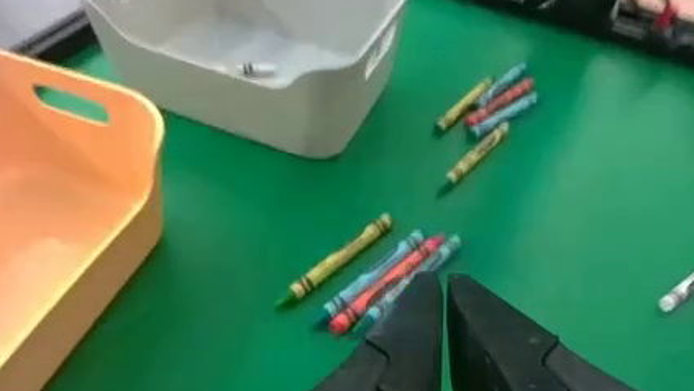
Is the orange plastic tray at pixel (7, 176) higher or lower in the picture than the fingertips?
higher
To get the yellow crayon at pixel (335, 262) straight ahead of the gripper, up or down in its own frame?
down
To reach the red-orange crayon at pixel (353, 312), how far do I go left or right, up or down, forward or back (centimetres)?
left: 3.4 cm / down: 9.6 cm / forward: 15.0 cm
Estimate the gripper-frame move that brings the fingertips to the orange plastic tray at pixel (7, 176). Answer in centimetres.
left: 24.3 cm / down: 3.6 cm / forward: 20.3 cm
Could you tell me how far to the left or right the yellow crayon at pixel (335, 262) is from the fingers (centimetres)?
left: 4.6 cm
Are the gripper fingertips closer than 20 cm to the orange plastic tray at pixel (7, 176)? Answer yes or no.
no
